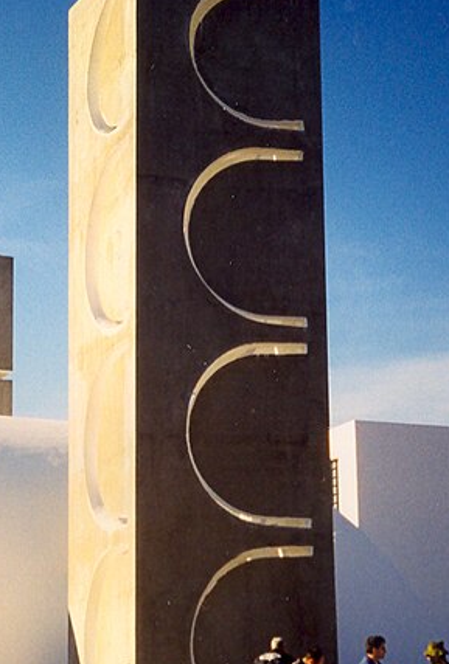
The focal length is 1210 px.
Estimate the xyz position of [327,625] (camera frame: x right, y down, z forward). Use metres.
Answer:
(1.20, 3.41, 13.88)

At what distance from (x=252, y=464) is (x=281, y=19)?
5.71 meters

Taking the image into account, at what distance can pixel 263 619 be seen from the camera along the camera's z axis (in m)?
13.7

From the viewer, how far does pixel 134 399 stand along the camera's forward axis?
45.6 ft

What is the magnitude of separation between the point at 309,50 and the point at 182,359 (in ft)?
14.7

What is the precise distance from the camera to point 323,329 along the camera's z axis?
590 inches

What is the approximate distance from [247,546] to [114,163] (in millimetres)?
5173

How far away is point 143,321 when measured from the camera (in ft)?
46.6

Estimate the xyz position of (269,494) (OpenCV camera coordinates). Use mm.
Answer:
(532, 1906, 14168)

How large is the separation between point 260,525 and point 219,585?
2.84 feet

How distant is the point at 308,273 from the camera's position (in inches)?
594

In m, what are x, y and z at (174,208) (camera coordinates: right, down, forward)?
(-0.60, -1.46, 14.61)

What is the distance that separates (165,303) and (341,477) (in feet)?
38.6

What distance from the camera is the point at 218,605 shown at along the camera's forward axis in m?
13.6

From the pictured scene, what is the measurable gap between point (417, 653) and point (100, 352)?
7099 millimetres

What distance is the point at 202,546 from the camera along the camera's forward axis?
13.7 meters

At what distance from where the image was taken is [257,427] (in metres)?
14.4

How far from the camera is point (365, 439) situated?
2486 cm
